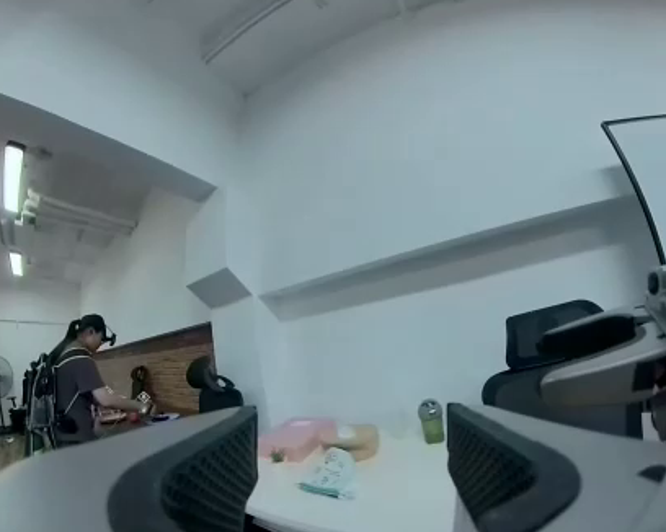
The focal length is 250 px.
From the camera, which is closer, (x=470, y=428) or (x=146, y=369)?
(x=470, y=428)

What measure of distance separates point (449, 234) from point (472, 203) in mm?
154

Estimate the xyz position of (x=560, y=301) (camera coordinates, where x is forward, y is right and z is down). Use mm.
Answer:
(735, 895, 122)

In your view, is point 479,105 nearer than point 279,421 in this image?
Yes

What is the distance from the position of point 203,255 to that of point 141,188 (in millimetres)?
2112

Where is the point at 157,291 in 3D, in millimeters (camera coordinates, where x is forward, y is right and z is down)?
(2021, -1610, 204)

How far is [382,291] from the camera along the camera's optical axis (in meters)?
1.119

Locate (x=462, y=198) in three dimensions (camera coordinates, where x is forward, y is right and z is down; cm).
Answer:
(86.9, 49.7, -27.2)

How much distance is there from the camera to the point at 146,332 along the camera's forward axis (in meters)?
2.062

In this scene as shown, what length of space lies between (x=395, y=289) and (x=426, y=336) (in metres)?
0.254

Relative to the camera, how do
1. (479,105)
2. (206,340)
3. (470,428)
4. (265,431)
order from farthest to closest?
(206,340), (265,431), (479,105), (470,428)

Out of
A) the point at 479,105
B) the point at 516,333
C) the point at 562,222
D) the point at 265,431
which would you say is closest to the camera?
the point at 516,333

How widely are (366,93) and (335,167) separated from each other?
0.476 m

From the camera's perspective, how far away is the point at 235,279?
123.8 centimetres

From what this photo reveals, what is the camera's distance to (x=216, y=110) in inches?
59.26

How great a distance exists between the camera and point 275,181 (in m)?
1.381

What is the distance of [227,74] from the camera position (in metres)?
1.585

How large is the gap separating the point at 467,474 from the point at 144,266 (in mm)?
2979

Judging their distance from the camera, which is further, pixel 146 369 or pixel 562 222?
pixel 146 369

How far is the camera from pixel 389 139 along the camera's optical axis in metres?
1.077

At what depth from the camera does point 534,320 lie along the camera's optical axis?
58.8 cm

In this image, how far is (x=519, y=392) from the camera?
53.3cm

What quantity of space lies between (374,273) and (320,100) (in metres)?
1.087
